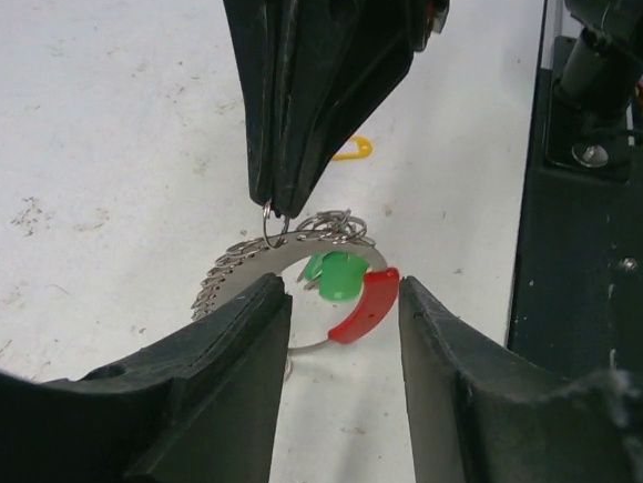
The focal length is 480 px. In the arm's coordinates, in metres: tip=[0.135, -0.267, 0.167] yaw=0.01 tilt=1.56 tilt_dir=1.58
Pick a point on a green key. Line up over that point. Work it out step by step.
Green key: pixel (338, 274)
Spot straight below the gripper: (333, 430)
Gap right in the picture: about -0.001 m
Gap up in the picture: about 0.028 m
Picture right, in the arm's axes = (cos(yaw), sin(yaw)) = (cos(0.01), sin(0.01)) = (1.000, 0.010)
Picture up, in the arm's axes = (-sin(yaw), cos(yaw)) = (-0.010, 1.000)
Move = gap right * picture right + gap up * picture up = -0.001 * (1.000, 0.010) + 0.028 * (-0.010, 1.000) = (-0.001, 0.028) m
Goal = tip + move = (0.135, -0.267) + (-0.001, 0.028) = (0.134, -0.239) m
Length of the move = sqrt((-0.001)^2 + 0.028^2) = 0.028 m
Lined up before the move (within 0.02 m)? 0.028 >= 0.02, so no
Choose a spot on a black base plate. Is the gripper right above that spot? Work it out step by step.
Black base plate: pixel (611, 291)
Spot straight below the gripper: (333, 430)
Gap right in the picture: about 0.188 m
Gap up in the picture: about 0.095 m
Picture right, in the arm's axes = (cos(yaw), sin(yaw)) = (cos(0.01), sin(0.01)) = (1.000, 0.010)
Picture up, in the arm's axes = (-sin(yaw), cos(yaw)) = (-0.010, 1.000)
Move = gap right * picture right + gap up * picture up = 0.188 * (1.000, 0.010) + 0.095 * (-0.010, 1.000) = (0.187, 0.097) m
Goal = tip + move = (0.135, -0.267) + (0.187, 0.097) = (0.322, -0.170) m
Length of the move = sqrt(0.187^2 + 0.097^2) = 0.211 m
Lined up (within 0.02 m)? 0.211 >= 0.02, so no
